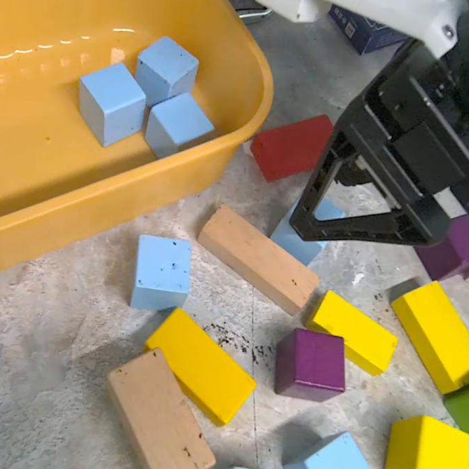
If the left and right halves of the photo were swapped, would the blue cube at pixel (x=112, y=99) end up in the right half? yes
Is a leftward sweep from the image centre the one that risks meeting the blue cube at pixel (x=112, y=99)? yes
